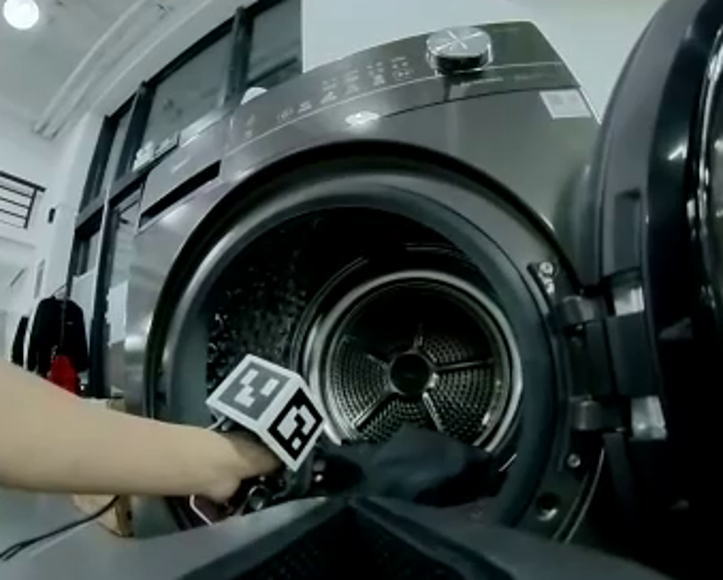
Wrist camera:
Prompt: In this photo, does pixel <346, 342> lie less than 60 inches from the point the shot was taken from?
(a) Yes
(b) No
Response: (a)

Prompt: Could you check if pixel <416, 214> is closer to the camera than 20 inches?
(a) No
(b) Yes
Response: (b)

Prompt: Which object, pixel <184, 103> or pixel <148, 242>, has more distance to the camera?
(a) pixel <184, 103>
(b) pixel <148, 242>
Response: (a)

Prompt: Measure how far pixel <148, 242> and pixel <310, 344> are from each other.
(a) 75.5 inches
(b) 18.2 inches
(c) 37.1 inches
(d) 9.0 inches
Response: (b)

Prompt: Find the distance between pixel <611, 406> and the camera.
(a) 2.9 inches
(b) 6.2 inches
(c) 1.3 inches
Response: (b)

Prompt: Say which is more distant from the camera: pixel <205, 293> or pixel <310, 344>.
(a) pixel <205, 293>
(b) pixel <310, 344>
Response: (b)

